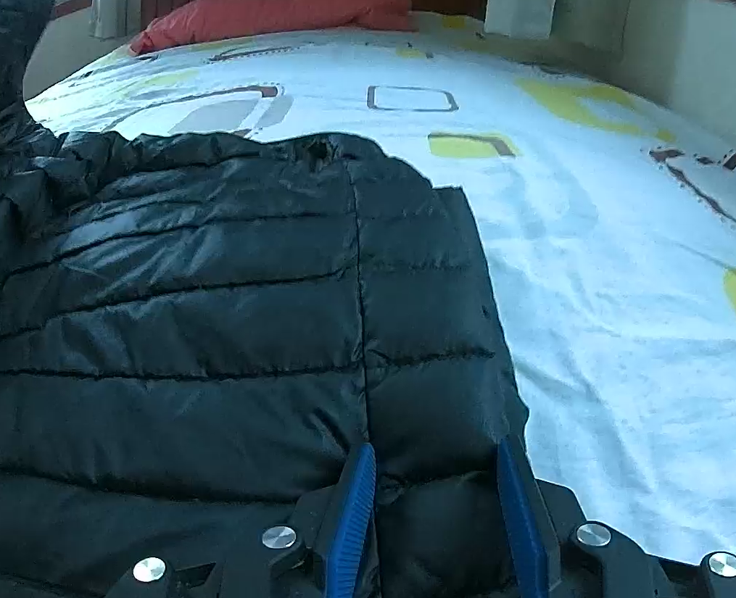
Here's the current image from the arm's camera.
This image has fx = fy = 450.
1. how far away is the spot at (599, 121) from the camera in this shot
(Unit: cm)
47.9
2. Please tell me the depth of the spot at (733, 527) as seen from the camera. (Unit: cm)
11.0
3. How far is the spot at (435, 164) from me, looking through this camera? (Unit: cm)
32.7
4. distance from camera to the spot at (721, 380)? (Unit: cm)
16.4
